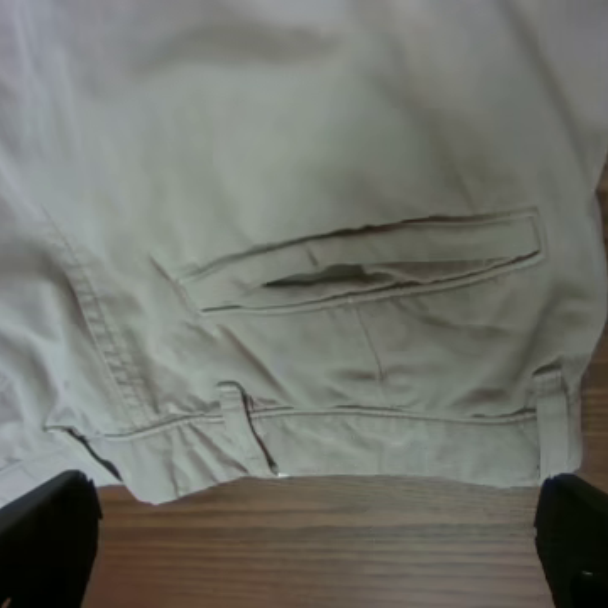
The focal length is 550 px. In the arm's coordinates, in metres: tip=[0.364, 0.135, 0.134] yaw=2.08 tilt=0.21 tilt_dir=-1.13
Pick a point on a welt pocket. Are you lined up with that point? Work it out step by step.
Welt pocket: pixel (431, 254)
Going straight down, the gripper lands at: (390, 249)
Offset right in the image ≈ 0.017 m
Offset up in the image ≈ -0.001 m
Image right, in the arm's axes = (cos(yaw), sin(yaw)) = (cos(2.08), sin(2.08)) = (-0.487, 0.873)
Image up, in the arm's axes = (-sin(yaw), cos(yaw)) = (-0.873, -0.487)
Move = offset right × image right + offset up × image up = 0.017 × (-0.487, 0.873) + (-0.001) × (-0.873, -0.487) = (-0.007, 0.015) m
New position = tip + move = (0.364, 0.135) + (-0.007, 0.015) = (0.357, 0.150) m
Length of the move = √((-0.007)² + 0.015²) = 0.017 m
Lined up (within 0.02 m)? 0.017 < 0.02, so yes
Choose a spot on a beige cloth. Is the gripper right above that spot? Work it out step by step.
Beige cloth: pixel (191, 233)
Going straight down, the gripper lands at: (390, 249)
Offset right in the image ≈ -0.087 m
Offset up in the image ≈ 0.000 m
Image right, in the arm's axes = (cos(yaw), sin(yaw)) = (cos(2.08), sin(2.08)) = (-0.487, 0.873)
Image up, in the arm's axes = (-sin(yaw), cos(yaw)) = (-0.873, -0.487)
Move = offset right × image right + offset up × image up = -0.087 × (-0.487, 0.873) + 0.000 × (-0.873, -0.487) = (0.042, -0.076) m
New position = tip + move = (0.364, 0.135) + (0.042, -0.076) = (0.406, 0.059) m
Length of the move = √(0.042² + (-0.076)²) = 0.087 m
Lined up (within 0.02 m)? 0.087 ≥ 0.02, so no
